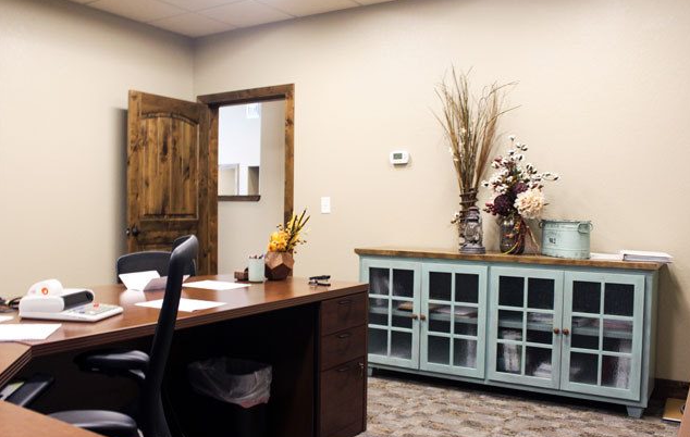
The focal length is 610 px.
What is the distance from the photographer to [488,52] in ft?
12.7

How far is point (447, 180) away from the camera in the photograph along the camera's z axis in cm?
398

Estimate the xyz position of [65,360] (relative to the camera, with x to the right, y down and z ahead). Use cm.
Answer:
(-96, 49, 209)

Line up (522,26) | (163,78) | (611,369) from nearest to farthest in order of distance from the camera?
(611,369), (522,26), (163,78)

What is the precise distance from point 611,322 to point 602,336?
0.28 ft

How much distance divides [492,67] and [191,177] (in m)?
2.47

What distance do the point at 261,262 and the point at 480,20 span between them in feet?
7.17

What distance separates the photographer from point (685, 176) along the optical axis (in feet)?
10.9

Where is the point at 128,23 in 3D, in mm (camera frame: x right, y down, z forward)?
(-1624, -1468, 4596)

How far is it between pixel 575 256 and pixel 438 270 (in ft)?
2.46

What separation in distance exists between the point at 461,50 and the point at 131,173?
246 centimetres

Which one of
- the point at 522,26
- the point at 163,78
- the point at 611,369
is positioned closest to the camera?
the point at 611,369

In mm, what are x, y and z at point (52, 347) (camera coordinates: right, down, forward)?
(-708, 312, 1469)

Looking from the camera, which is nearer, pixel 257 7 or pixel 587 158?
pixel 587 158

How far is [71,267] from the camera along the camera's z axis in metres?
4.24

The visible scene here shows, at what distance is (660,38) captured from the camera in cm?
339

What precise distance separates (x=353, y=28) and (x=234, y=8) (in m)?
0.85

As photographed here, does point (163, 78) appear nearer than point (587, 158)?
No

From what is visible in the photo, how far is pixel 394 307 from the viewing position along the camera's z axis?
12.1 feet

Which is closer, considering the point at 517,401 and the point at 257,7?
the point at 517,401

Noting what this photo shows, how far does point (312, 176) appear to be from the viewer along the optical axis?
454 cm

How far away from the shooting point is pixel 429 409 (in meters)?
3.16

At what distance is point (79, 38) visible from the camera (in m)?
4.27
